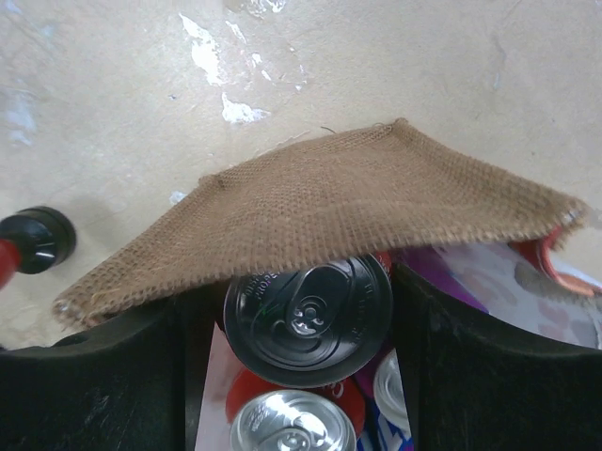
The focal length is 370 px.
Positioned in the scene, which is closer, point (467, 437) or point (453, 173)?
point (467, 437)

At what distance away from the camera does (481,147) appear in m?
0.238

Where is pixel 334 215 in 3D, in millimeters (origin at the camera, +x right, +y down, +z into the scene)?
(9, -5, 118)

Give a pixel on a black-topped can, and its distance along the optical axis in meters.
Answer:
[310,318], 0.117 meters

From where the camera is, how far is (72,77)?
22.0 centimetres

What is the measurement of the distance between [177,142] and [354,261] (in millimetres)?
165

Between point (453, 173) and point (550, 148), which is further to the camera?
point (550, 148)

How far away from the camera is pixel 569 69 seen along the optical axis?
225 millimetres

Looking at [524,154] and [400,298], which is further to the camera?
[524,154]

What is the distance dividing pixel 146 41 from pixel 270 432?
0.219m

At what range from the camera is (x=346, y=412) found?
0.147 meters

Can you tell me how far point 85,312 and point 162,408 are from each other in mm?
38

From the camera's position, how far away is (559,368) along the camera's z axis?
46mm

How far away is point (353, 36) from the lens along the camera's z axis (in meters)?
0.217

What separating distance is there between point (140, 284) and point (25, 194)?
19.0 centimetres

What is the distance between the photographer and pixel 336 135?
22.9cm

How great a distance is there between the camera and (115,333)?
7.9 centimetres

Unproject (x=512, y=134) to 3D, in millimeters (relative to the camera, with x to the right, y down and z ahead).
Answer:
(132, -62, 236)
